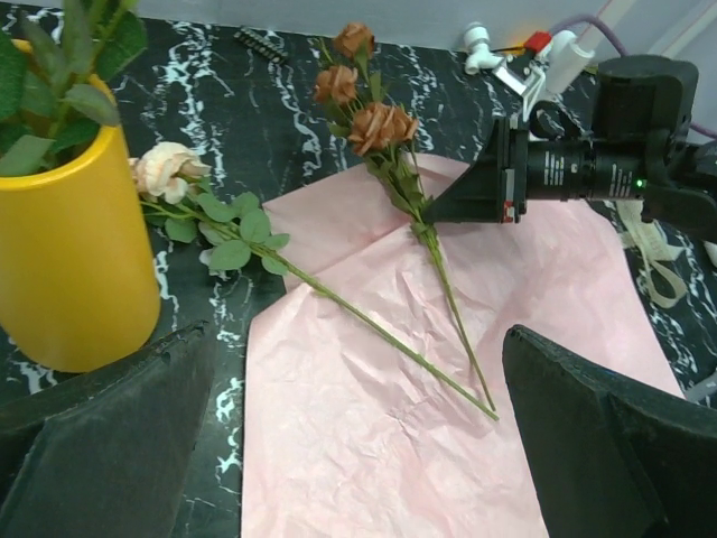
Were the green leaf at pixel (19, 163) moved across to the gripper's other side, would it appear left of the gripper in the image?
no
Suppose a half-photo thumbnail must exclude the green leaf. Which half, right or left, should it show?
right
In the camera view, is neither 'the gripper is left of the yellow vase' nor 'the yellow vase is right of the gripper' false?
no
